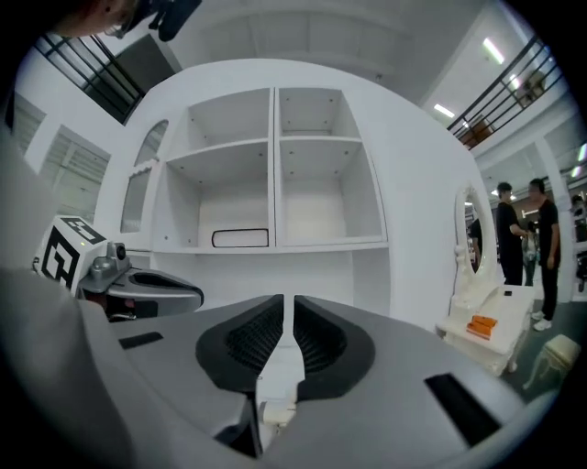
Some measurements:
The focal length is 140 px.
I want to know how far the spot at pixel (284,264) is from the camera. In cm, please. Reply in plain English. Around 57.1 centimeters.
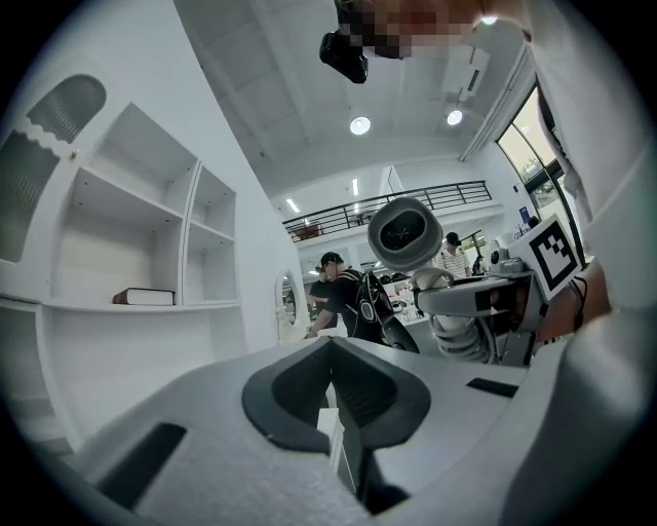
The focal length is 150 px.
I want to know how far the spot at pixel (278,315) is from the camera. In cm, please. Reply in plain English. Around 138.6 centimeters.
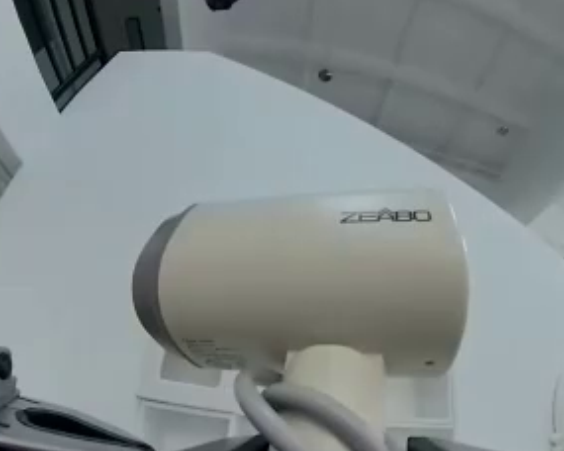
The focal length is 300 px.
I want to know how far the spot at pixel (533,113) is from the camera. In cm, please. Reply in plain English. Around 369.1 centimeters.
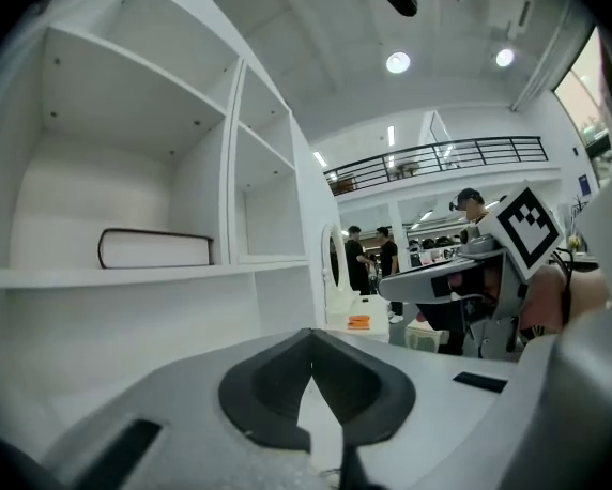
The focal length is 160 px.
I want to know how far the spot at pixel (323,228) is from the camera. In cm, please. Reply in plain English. Around 145.9 centimeters.
